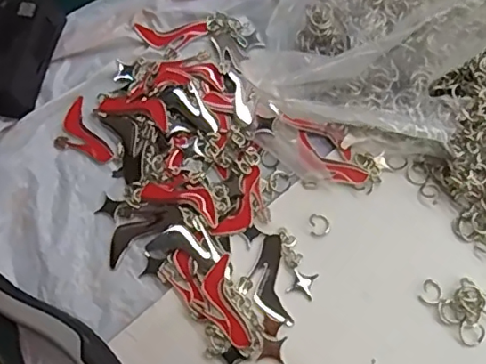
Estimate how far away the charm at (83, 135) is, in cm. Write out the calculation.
Edges: (72, 102), (107, 163)
Real size: about 4.1 cm
Apparent size = sqrt((107 - 72)^2 + (163 - 102)^2) = 70 px
Focal length: about 550 px
Depth = focal length * real size / apparent size = 550 * 4.1 / 70 = 32.2 cm
